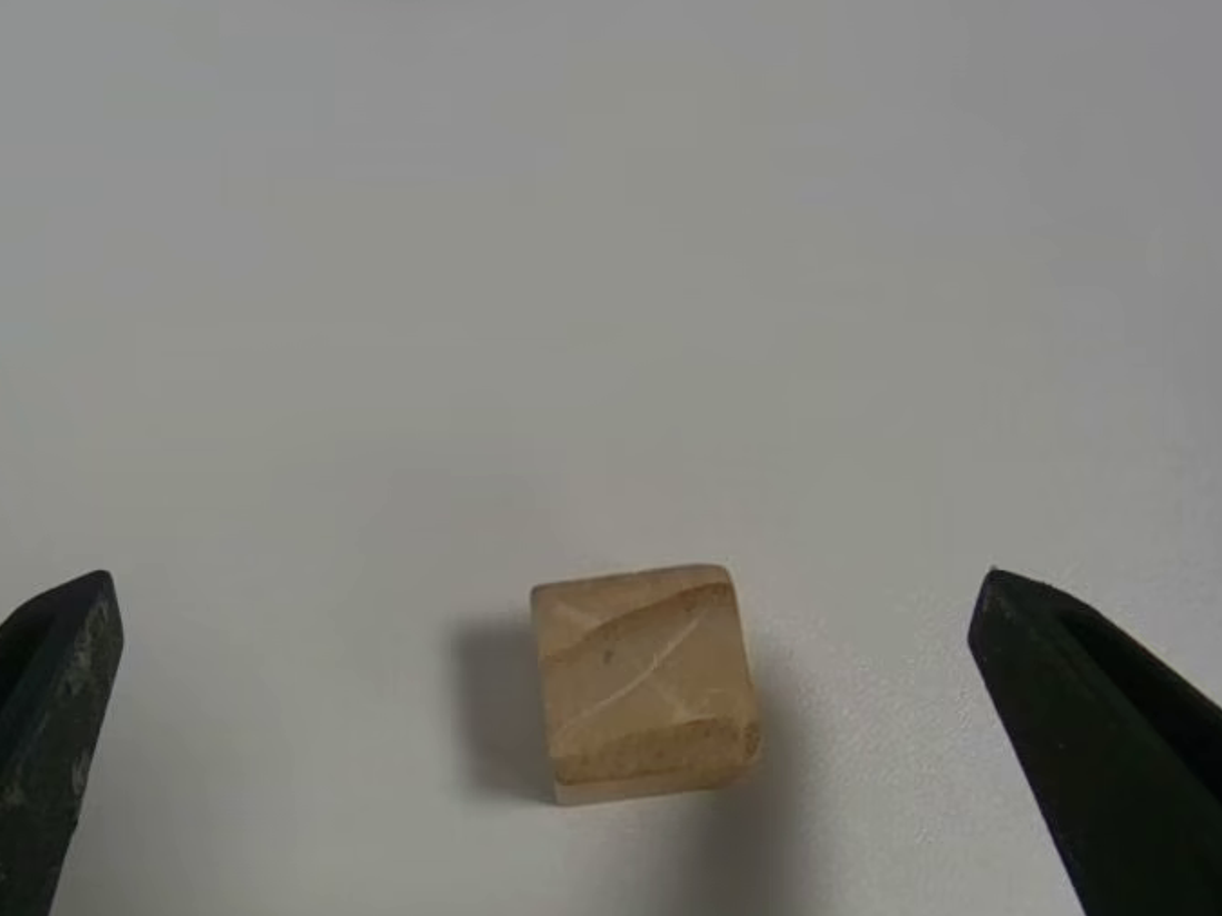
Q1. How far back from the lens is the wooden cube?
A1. 13.9cm

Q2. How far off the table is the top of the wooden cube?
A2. 2.7cm

